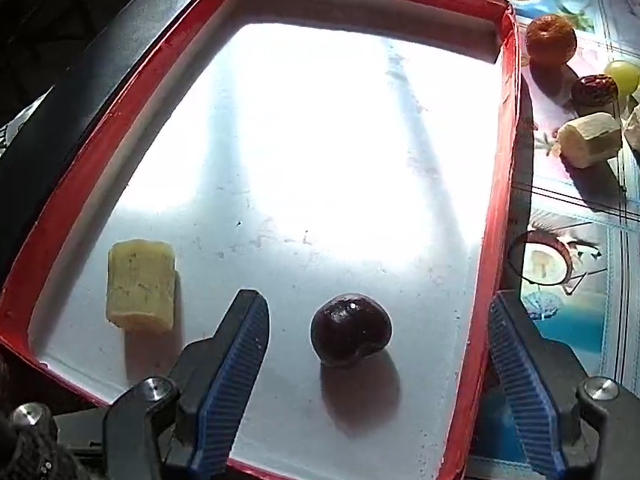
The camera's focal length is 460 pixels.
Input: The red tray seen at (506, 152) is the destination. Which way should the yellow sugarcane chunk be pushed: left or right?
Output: right
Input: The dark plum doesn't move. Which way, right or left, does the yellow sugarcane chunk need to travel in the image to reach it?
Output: right
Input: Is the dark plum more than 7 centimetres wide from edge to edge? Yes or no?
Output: No
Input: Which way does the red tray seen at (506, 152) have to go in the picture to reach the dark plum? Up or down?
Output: down
